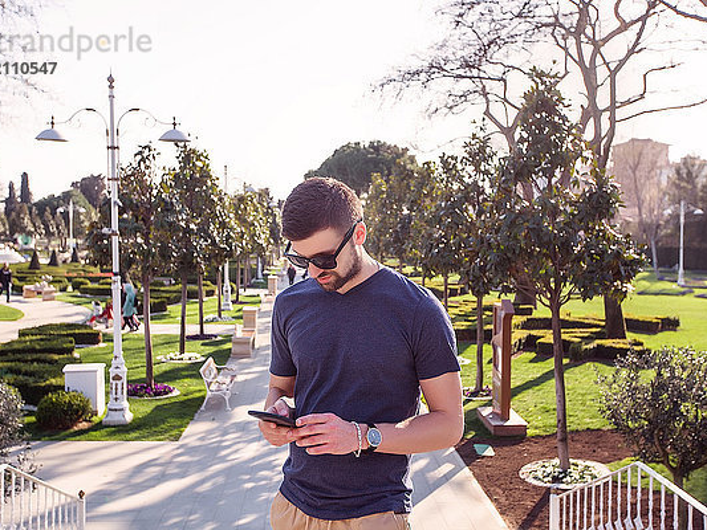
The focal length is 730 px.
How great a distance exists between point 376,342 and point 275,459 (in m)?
7.79

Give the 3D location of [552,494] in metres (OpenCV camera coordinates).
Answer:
(1.43, 1.65, 5.24)

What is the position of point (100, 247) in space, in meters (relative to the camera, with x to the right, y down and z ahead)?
(-4.58, -0.32, 13.25)

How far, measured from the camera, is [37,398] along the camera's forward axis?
41.4ft

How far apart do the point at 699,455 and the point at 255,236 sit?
26520 millimetres

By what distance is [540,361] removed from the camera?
17.1 metres

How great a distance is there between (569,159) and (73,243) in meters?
71.1

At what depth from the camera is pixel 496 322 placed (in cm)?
1096

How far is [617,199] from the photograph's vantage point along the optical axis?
794 centimetres

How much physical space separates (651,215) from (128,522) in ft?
154

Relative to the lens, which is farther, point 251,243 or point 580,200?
point 251,243

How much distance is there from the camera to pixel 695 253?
5326cm

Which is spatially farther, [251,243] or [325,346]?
[251,243]

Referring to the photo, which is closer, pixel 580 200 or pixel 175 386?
pixel 580 200

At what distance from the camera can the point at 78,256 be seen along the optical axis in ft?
212

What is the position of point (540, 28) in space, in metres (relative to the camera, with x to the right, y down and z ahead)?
(4.23, -5.35, 16.51)

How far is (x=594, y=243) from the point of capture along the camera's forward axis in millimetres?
7852

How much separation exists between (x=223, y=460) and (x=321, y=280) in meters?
7.76

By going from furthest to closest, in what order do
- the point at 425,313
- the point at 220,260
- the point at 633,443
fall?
the point at 220,260, the point at 633,443, the point at 425,313

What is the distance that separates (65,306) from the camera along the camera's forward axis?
101 ft

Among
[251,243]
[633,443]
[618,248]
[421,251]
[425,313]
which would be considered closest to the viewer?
[425,313]

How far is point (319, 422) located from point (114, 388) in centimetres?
1008

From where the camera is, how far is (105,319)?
23865mm
